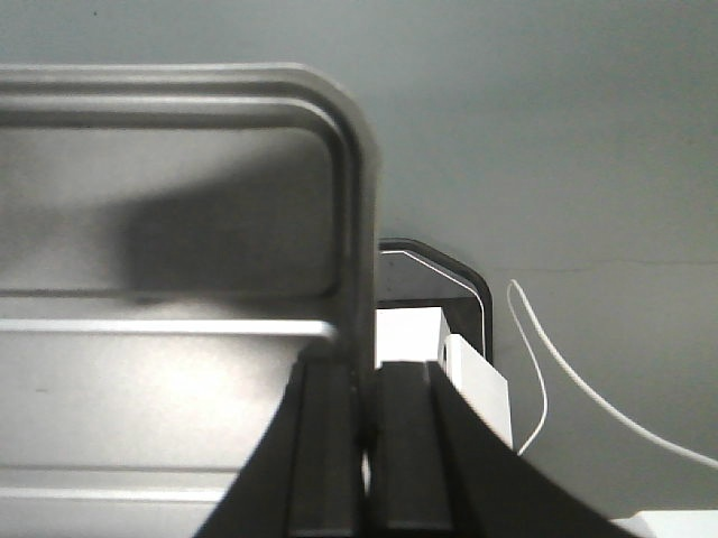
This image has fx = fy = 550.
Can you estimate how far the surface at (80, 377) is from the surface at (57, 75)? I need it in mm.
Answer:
83 millimetres
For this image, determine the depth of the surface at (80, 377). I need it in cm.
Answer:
15.7 centimetres
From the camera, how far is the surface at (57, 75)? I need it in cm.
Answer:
12.1 centimetres
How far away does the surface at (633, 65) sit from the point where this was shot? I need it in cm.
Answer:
90.4 centimetres
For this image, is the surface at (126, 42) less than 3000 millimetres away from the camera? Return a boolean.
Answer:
true
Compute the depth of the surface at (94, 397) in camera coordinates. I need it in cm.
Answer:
15.8 centimetres
